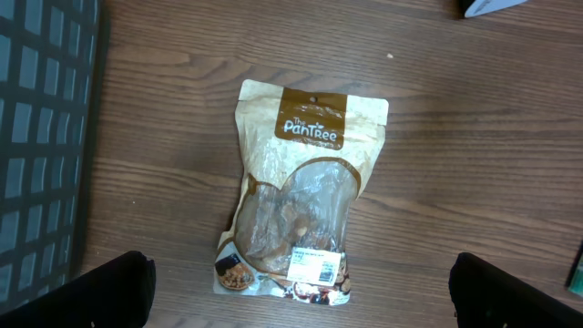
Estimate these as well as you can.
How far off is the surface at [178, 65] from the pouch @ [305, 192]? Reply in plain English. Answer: The distance of the pouch @ [305, 192] from the surface at [178, 65] is about 19.3 cm.
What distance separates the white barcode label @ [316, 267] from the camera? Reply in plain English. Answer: The white barcode label @ [316, 267] has a depth from the camera of 29.6 cm.
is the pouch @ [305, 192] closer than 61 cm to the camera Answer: Yes
